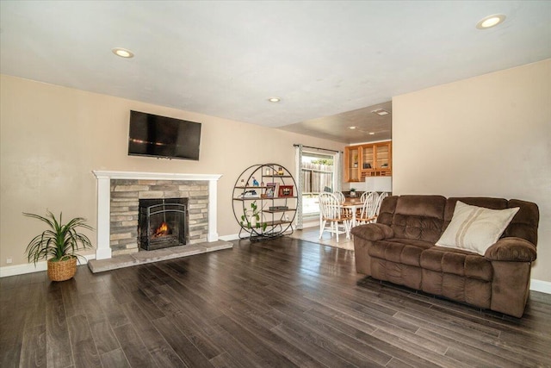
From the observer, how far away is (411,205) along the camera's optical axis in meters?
3.34

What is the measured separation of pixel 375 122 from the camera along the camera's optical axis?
18.5ft

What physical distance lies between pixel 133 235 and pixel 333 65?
3.77m

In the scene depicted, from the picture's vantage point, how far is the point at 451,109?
3387 mm

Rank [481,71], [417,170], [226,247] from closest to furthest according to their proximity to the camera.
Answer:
[481,71] → [417,170] → [226,247]

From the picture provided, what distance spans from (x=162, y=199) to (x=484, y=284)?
14.5 ft

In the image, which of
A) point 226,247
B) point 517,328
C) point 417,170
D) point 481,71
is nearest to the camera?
point 517,328

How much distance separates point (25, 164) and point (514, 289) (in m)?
5.44

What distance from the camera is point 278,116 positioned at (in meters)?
5.08

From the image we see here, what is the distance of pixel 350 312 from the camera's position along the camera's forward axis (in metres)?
2.31

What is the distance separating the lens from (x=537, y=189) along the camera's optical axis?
9.29ft

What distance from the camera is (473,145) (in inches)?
128

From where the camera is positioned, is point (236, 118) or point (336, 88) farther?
point (236, 118)

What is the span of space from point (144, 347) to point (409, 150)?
388 centimetres

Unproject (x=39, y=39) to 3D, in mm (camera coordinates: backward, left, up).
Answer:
(-2365, 2165, 1325)

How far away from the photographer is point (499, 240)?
2455 mm

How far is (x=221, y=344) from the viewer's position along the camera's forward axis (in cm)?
185

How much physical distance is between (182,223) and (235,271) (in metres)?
1.81

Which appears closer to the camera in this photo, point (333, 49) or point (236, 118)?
point (333, 49)

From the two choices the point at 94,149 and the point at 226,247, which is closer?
the point at 94,149

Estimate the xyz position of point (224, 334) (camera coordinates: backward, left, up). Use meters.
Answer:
(-1.97, 0.39, -1.15)

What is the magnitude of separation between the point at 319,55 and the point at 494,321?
2881mm

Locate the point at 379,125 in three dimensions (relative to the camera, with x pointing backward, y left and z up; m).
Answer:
(-5.87, -2.36, 1.33)
